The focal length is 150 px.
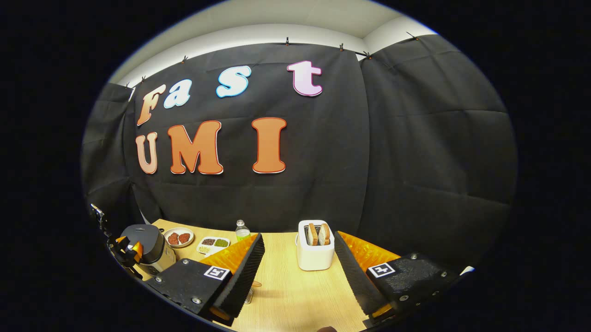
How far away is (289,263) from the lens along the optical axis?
471 millimetres

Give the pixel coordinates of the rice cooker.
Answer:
(147, 247)

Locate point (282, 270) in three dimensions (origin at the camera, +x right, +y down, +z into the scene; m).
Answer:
(-0.048, 0.431, 0.425)

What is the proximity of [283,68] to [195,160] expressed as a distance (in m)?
0.739

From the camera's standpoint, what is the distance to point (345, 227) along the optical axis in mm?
766

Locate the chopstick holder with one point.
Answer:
(249, 294)

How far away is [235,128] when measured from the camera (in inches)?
25.71

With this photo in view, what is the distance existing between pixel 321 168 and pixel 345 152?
0.159 metres

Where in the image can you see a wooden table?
(296,294)

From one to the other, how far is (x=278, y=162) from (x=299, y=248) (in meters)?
0.444

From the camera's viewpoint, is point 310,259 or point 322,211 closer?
point 310,259

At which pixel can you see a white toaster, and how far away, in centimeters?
(316,251), 38.1 centimeters

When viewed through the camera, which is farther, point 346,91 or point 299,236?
point 346,91

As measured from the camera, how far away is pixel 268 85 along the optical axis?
2.075 feet

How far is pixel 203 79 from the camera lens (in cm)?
58.1

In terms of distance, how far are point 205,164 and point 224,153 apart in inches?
5.24

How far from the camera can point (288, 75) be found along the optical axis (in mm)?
637

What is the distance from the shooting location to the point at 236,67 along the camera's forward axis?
581mm

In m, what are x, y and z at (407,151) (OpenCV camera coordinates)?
(0.506, -0.091, 0.515)

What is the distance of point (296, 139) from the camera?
69.1 cm
